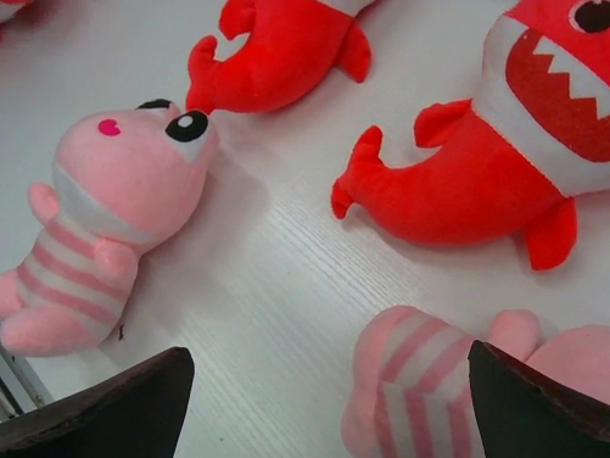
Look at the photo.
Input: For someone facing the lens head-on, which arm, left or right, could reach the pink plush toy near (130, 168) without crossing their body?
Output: right
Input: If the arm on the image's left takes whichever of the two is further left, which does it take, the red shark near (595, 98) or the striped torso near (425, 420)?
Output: the striped torso
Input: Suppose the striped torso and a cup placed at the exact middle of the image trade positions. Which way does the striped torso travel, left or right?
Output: left
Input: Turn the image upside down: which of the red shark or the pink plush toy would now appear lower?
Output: the red shark
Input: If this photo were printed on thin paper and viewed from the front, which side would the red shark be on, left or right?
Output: right
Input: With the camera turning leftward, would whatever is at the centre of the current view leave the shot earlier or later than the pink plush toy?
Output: earlier
